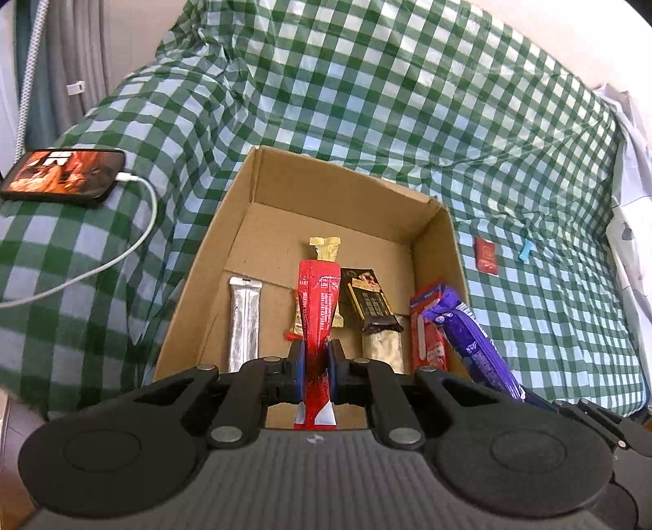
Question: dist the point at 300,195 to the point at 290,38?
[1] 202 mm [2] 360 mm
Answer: 2

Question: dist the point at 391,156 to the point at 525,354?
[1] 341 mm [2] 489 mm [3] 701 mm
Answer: 2

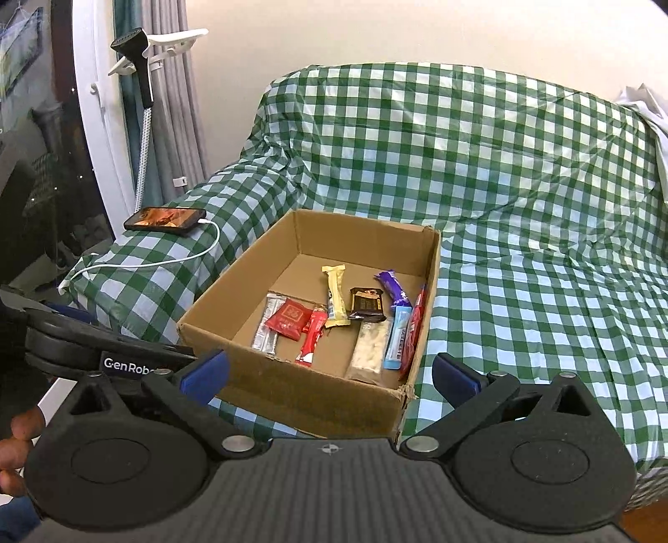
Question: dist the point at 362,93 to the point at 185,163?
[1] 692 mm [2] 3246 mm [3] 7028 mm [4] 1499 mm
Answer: 1

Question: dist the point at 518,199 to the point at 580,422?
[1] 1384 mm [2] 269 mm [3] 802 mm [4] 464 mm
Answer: 3

